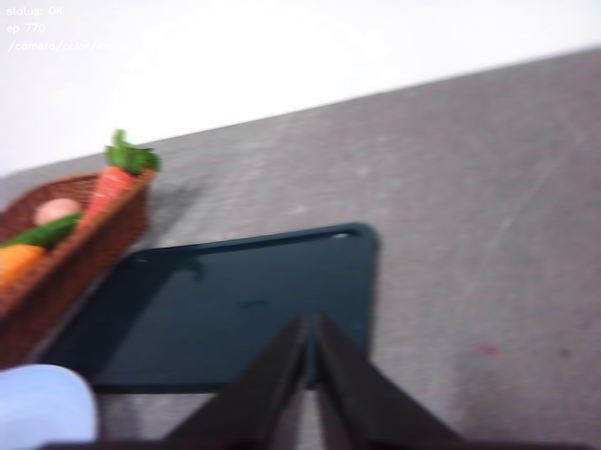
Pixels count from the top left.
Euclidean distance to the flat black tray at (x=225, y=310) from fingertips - 22.7cm
